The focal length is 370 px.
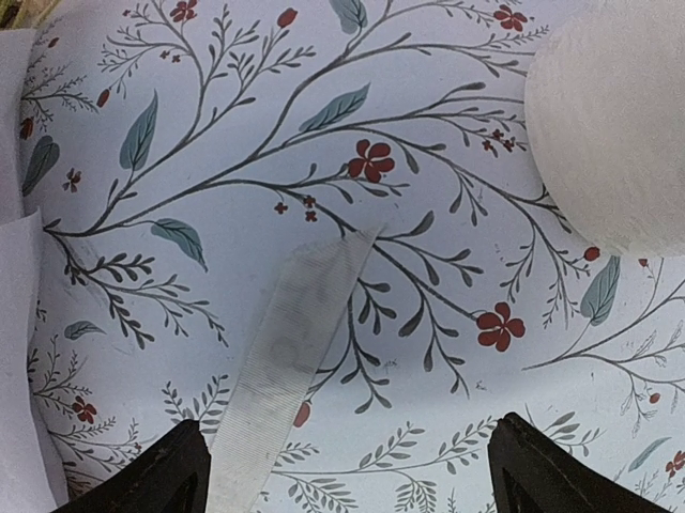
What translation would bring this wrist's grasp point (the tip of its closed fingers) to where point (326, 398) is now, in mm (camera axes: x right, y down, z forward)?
(-8, -1, 31)

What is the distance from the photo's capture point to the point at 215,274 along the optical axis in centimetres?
12.4

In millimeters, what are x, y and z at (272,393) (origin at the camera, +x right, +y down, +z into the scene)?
(-26, 51, 124)

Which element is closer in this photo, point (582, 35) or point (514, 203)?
point (582, 35)

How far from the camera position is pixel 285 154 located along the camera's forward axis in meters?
0.123

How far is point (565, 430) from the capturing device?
0.123m

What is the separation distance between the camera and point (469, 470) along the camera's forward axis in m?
0.124

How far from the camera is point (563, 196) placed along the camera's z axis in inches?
4.32

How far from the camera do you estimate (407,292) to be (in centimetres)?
12.3

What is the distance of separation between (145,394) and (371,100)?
0.143 m

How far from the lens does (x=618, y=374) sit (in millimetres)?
122

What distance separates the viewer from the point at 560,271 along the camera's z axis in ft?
0.400

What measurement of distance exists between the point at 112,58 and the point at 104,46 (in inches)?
0.43

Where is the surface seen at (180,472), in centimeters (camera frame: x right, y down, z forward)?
(-4.3, 5.7, 7.6)

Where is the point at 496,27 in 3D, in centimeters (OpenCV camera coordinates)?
(6.2, -9.3, 12.1)

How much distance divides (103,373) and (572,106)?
19.8 centimetres

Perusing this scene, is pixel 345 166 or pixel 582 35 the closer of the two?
pixel 582 35

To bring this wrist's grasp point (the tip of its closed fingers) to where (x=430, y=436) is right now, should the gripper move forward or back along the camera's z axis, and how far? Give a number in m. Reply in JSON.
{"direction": "forward", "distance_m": 0.030}

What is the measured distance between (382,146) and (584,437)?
5.94 inches

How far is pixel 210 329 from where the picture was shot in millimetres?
124

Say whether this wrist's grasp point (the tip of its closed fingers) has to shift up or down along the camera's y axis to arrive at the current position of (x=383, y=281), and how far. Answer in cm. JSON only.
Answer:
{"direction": "up", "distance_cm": 4.3}

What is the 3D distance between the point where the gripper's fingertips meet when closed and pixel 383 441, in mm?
38

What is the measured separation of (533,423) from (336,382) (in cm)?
8.3

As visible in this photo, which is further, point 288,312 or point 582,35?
point 288,312

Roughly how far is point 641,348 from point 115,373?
0.228 meters
